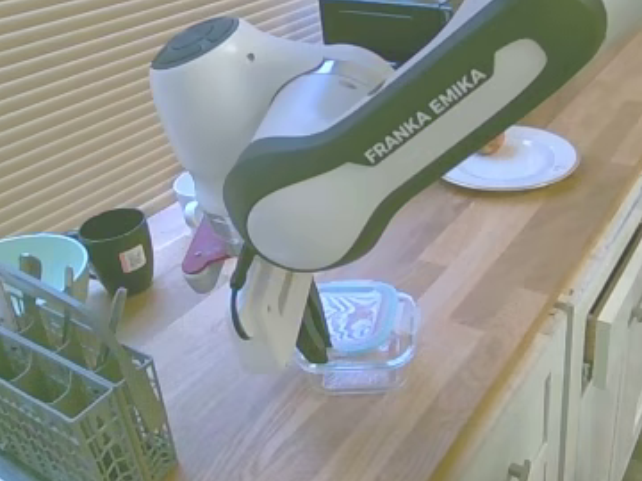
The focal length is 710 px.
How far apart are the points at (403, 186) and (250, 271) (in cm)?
19.0
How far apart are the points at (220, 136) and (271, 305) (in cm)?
13.9
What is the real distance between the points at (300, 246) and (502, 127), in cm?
14.1
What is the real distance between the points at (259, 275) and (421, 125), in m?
0.23
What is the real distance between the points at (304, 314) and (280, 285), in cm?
7.5
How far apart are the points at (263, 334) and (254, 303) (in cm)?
2.6
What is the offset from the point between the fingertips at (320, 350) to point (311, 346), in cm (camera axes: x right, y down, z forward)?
-0.6, -0.9, -2.2
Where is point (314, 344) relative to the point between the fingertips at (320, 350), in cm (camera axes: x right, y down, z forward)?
-0.2, -1.1, -2.5
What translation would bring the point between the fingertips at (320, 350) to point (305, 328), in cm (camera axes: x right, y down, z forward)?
-0.7, -3.2, -4.7
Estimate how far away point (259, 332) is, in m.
0.54
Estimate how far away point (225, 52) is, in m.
0.48
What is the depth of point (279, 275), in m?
0.56
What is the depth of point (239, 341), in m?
0.55
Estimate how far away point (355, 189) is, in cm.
41.2
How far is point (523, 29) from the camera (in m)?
0.36
